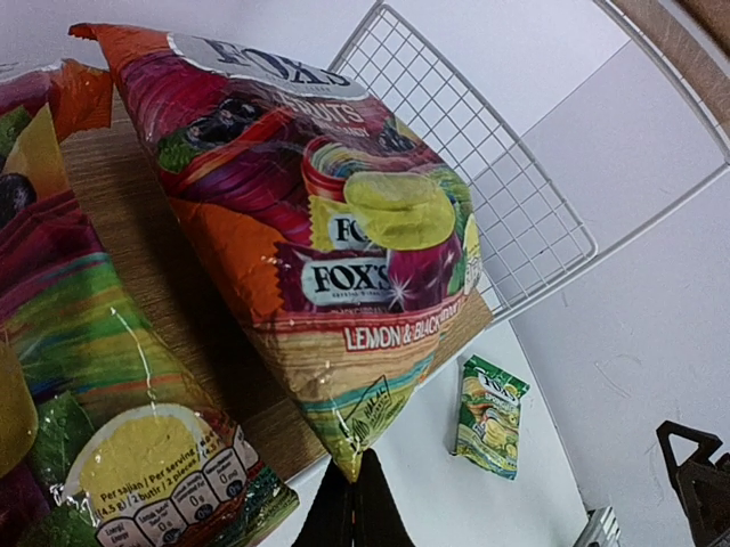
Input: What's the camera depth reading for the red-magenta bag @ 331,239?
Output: The camera sees the red-magenta bag @ 331,239 at a depth of 9.5 cm.
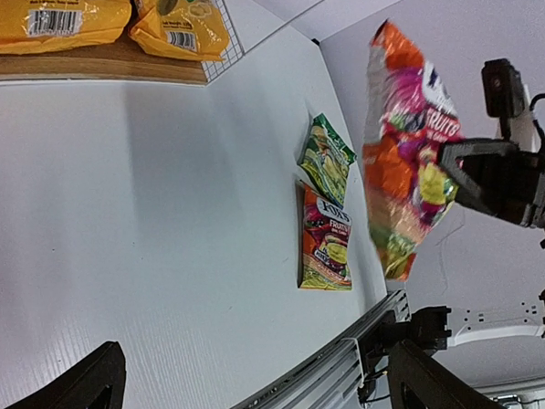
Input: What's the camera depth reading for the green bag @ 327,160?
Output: The camera sees the green bag @ 327,160 at a depth of 56.7 cm.
